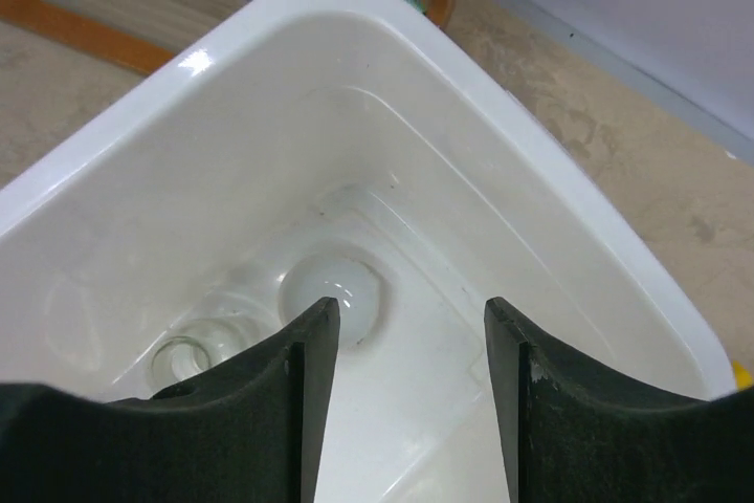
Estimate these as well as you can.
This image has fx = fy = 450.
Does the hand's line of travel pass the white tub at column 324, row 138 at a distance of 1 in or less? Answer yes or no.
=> no
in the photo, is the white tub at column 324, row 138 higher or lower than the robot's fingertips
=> higher
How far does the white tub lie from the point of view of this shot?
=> 9.2 in
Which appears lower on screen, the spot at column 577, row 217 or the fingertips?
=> the fingertips
